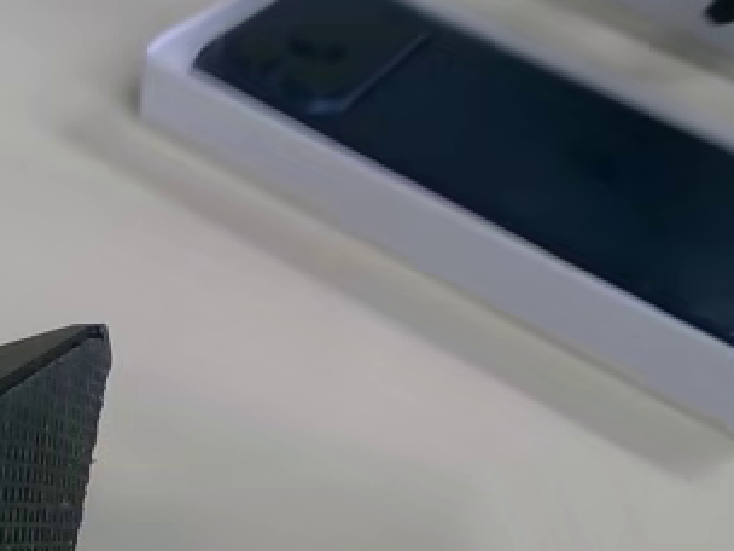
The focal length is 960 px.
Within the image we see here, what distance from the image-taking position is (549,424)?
201 millimetres

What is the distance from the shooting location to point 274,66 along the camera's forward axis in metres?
0.244

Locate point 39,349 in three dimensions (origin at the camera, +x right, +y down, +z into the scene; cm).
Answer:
(-3.1, 0.7, 8.8)

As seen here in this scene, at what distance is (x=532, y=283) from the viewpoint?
0.216 meters

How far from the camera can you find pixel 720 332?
0.681 feet

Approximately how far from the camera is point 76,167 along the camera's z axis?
226 millimetres

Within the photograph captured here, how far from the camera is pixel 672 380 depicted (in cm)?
21.2

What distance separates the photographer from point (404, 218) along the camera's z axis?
0.223 metres

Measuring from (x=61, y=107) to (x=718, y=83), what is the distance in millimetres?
226

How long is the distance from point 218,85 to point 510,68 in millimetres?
86

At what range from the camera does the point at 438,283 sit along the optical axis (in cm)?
22.6

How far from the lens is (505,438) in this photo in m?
0.195

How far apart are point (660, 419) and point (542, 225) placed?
0.164 feet

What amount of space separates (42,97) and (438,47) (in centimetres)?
10.8

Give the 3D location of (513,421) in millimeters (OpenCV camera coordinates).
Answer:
(30, 30, 199)

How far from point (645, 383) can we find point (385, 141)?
0.082 meters

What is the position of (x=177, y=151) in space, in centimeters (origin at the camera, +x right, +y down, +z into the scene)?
(-4.8, -3.1, 23.9)
